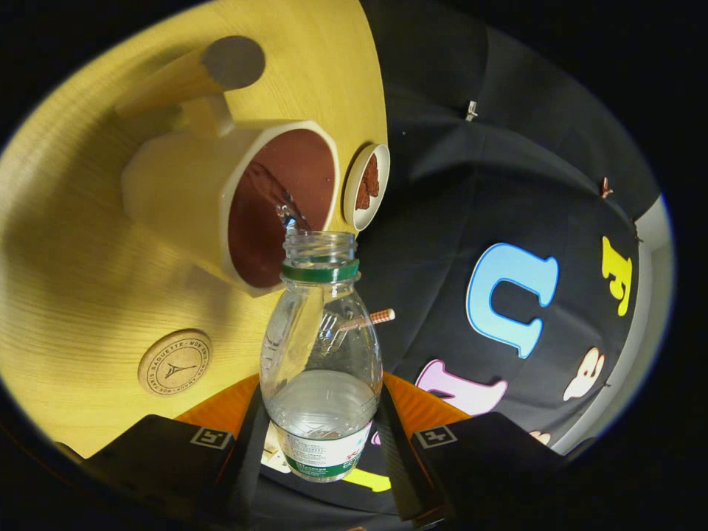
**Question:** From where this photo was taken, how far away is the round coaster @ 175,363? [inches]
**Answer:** 8.2 inches.

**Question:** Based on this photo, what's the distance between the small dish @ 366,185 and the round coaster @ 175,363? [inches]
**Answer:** 20.7 inches.

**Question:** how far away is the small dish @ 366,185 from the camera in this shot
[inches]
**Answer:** 20.6 inches.

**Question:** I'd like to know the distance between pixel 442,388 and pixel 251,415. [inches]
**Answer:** 23.2 inches.

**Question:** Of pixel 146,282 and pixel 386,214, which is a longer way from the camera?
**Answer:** Pixel 386,214.

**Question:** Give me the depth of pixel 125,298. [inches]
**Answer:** 5.3 inches.

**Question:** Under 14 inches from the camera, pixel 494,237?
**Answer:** No.

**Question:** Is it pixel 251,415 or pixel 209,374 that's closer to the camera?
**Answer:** Pixel 251,415.

